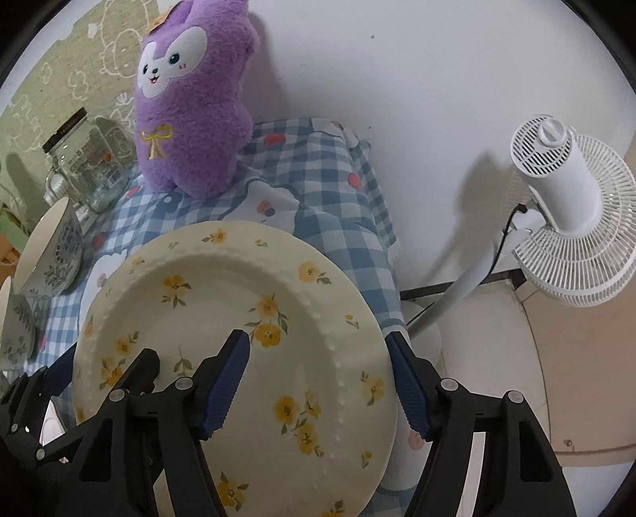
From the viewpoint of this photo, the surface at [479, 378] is 727 mm away.
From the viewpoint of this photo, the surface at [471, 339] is 806 mm away.
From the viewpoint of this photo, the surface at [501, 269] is 806 mm away.
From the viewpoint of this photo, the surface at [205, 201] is 202 mm away.
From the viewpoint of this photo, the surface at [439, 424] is 61 mm away.
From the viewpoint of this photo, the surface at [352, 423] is 89 mm away.
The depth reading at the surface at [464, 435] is 50 mm.
